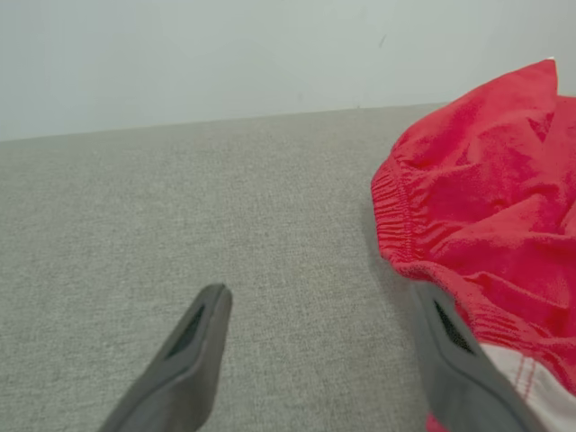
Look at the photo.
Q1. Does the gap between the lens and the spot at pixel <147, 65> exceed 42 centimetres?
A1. Yes.

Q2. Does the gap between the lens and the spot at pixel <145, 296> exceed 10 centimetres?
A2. Yes.

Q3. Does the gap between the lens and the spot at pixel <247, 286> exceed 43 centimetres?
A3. No.

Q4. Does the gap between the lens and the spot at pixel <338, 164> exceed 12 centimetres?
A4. Yes.

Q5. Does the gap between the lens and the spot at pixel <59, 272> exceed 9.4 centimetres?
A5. Yes.

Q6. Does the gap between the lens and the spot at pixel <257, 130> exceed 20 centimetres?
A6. Yes.

